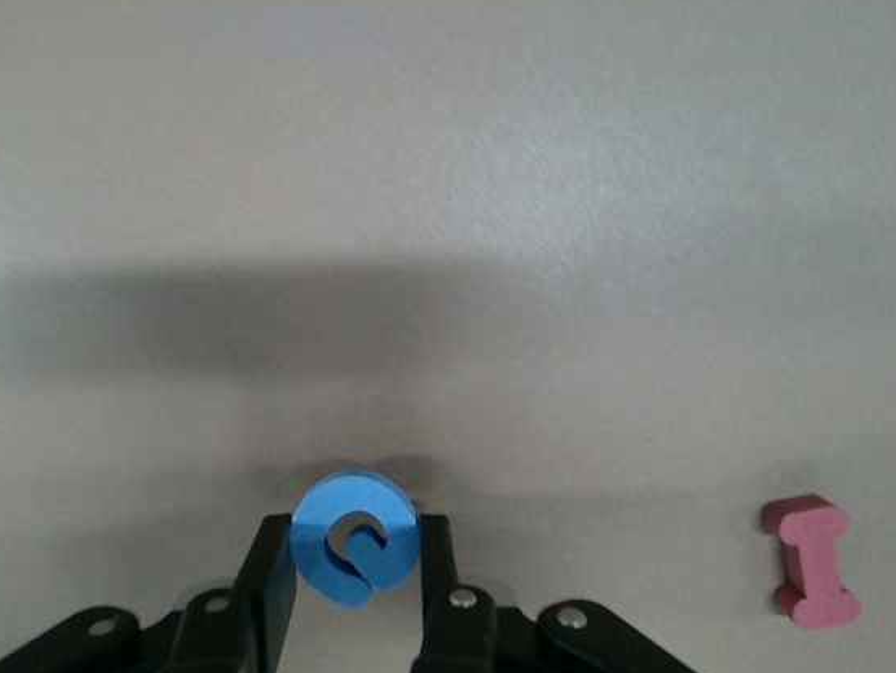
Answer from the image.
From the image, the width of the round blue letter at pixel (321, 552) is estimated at 3.1 cm.
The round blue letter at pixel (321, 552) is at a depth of 14.9 cm.
